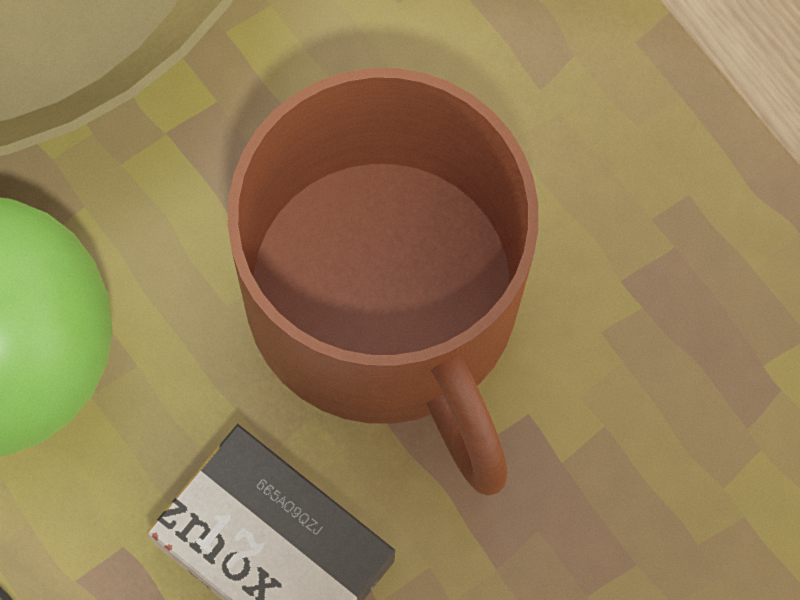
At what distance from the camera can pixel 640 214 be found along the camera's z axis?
67.7 cm

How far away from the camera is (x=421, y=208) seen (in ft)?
2.204

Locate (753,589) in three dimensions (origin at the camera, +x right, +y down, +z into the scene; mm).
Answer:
(110, 90, 646)

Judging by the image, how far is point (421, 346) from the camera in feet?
2.166

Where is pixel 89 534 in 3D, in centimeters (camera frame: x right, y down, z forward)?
(-9.7, 7.3, 64.8)

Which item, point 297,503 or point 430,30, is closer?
point 297,503

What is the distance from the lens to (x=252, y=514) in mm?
620

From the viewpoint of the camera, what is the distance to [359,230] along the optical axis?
67.0cm

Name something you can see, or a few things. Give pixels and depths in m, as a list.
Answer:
- box (267, 531): 0.619 m

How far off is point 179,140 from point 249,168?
0.300 ft

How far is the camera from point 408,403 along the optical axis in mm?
631

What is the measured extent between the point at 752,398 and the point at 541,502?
0.248 ft

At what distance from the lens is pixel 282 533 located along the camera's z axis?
619 millimetres

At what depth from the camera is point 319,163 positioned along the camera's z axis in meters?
0.659

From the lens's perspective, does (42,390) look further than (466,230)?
No

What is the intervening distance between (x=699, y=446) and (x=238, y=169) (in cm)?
17.7

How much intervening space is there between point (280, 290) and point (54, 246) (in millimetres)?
85
